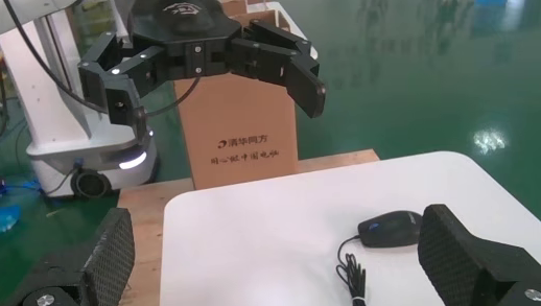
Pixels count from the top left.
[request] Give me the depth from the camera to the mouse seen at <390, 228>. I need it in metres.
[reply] Looks like 0.682 m.
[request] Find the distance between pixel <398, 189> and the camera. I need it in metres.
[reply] I'd estimate 0.803 m.
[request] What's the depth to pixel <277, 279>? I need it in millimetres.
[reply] Close to 620 mm.
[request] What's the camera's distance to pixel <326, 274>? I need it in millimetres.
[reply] Approximately 628 mm.
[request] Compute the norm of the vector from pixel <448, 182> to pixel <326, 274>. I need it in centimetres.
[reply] Around 32.4 cm, point to point.
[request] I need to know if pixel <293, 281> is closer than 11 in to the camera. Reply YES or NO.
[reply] NO.
